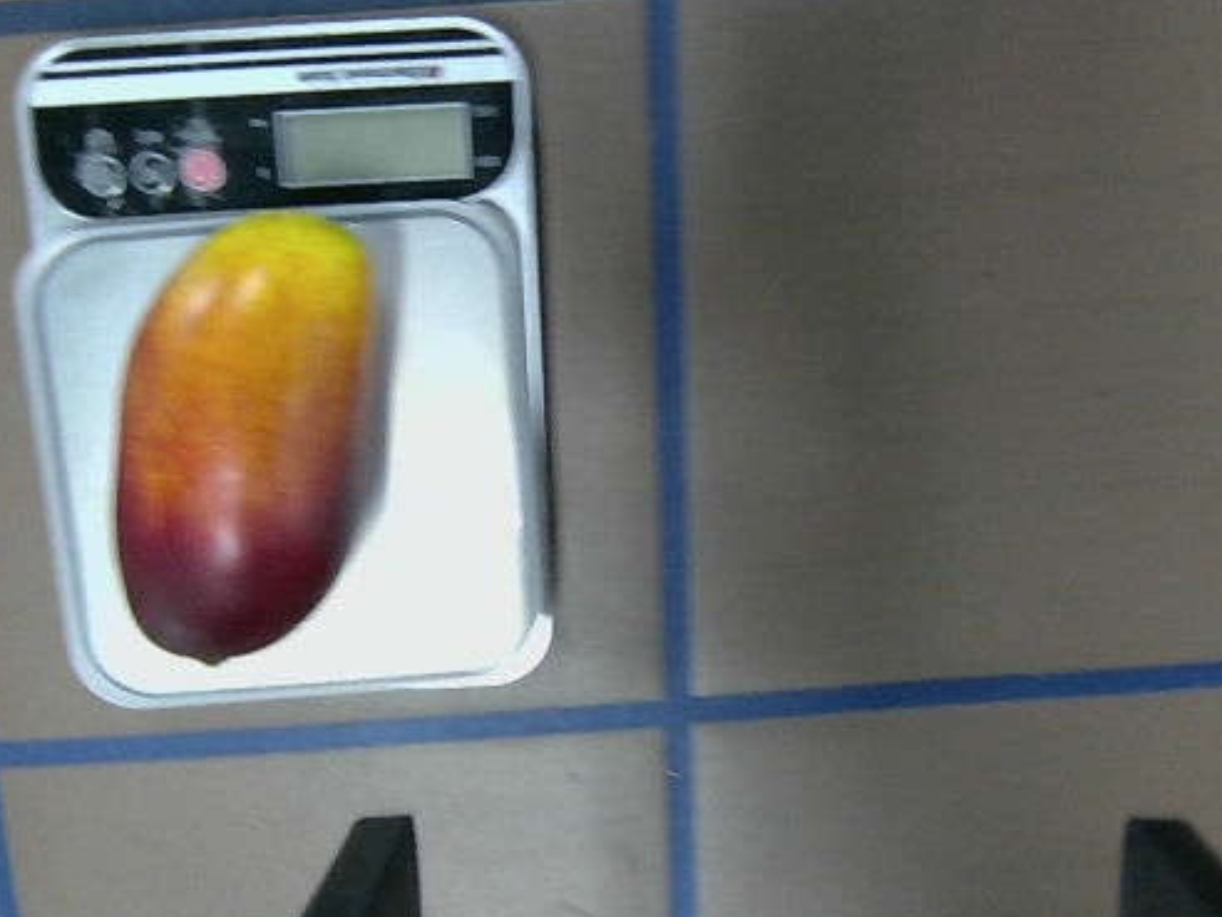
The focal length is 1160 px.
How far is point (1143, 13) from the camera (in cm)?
34.0
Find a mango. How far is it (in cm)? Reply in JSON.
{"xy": [237, 498], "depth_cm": 30.8}
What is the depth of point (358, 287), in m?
0.330
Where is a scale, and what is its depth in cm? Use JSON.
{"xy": [381, 125], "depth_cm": 33.3}
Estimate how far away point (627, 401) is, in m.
0.359
